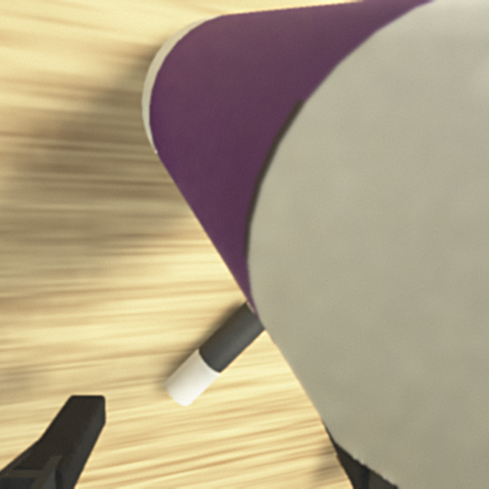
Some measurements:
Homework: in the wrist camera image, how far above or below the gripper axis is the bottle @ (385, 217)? Up by 0.064 m.
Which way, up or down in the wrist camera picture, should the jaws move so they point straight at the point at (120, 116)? Up.
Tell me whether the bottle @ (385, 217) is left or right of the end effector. Right.
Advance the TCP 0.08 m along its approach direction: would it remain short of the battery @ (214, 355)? No.
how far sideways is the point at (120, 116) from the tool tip Left by 0.029 m.
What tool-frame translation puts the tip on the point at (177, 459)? Left by 0.019 m; down by 0.069 m; forward by 0.075 m.
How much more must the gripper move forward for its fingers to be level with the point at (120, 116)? 0.013 m.
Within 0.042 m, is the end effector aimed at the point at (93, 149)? No.
